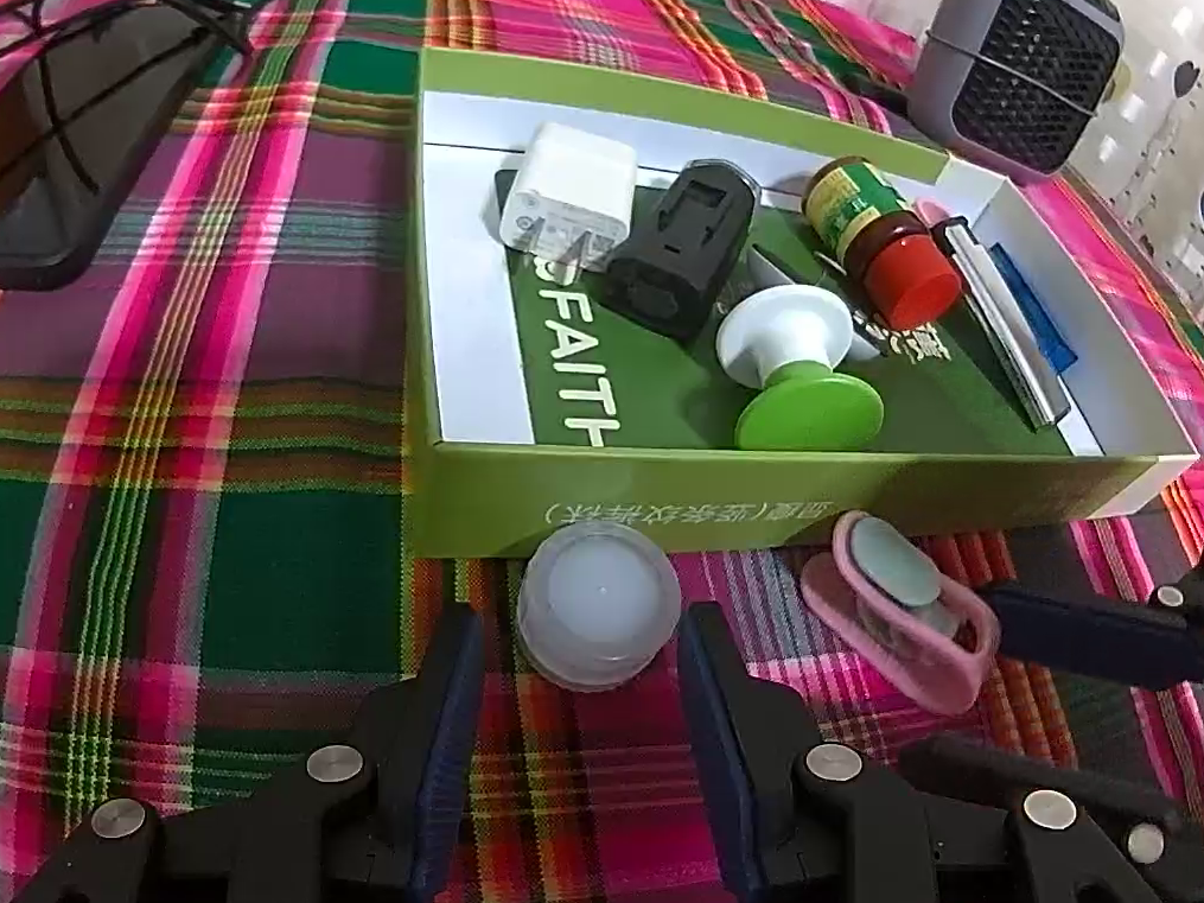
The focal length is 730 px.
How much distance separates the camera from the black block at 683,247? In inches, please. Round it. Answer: It's about 7 in away.
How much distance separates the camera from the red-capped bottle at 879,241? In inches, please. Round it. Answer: It's about 8 in away.
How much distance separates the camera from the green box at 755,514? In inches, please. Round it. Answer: It's about 5 in away.
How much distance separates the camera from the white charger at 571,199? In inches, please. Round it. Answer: It's about 7 in away.
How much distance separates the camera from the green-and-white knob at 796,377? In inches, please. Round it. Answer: It's about 6 in away.
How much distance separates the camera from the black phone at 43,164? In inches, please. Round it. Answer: It's about 6 in away.
